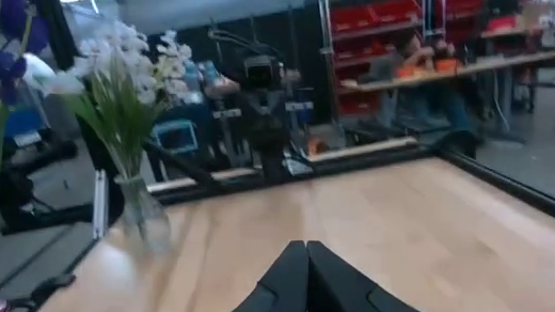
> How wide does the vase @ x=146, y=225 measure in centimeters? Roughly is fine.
Approx. 7 centimeters.
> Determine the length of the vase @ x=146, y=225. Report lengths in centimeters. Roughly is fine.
Approx. 13 centimeters.
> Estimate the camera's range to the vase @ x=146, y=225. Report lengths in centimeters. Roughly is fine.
Approx. 55 centimeters.
